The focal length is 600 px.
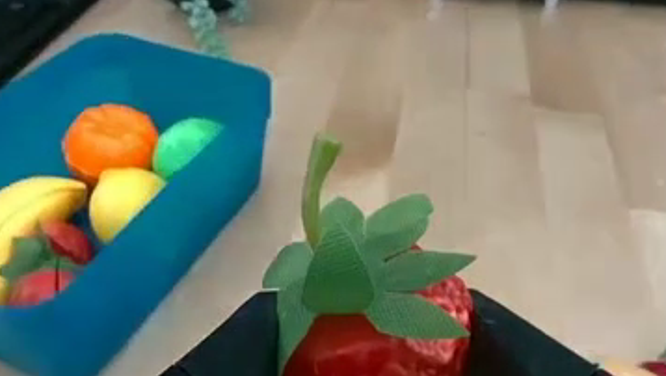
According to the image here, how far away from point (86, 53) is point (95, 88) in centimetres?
2.1

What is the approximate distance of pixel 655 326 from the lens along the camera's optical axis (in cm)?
28.9

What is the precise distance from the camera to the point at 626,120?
0.430 m

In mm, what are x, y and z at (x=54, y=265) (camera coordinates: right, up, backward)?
(-120, -33, -253)

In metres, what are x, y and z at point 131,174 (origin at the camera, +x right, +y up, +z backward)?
(-0.101, 0.007, -0.298)

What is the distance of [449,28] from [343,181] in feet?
0.764

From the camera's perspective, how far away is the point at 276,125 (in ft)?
1.344

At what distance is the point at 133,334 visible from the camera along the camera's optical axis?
0.270 metres

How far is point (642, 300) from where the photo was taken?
11.91 inches

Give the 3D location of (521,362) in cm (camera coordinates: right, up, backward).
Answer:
(2.4, -2.2, -7.5)

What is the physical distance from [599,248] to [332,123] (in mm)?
185

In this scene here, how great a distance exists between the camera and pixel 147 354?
26.5 cm

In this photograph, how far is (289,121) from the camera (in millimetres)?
412

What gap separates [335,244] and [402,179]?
11.27 inches

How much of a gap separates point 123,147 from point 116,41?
0.240ft

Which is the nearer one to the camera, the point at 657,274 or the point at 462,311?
the point at 462,311

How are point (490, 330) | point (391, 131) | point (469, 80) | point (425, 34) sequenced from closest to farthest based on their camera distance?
point (490, 330) < point (391, 131) < point (469, 80) < point (425, 34)

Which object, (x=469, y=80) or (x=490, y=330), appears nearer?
(x=490, y=330)

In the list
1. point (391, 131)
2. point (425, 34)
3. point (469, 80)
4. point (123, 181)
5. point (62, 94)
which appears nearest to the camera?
point (123, 181)

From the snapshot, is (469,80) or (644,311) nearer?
(644,311)

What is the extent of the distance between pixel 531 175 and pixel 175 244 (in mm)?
223

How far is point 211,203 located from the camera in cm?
29.6

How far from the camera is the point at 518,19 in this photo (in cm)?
54.9
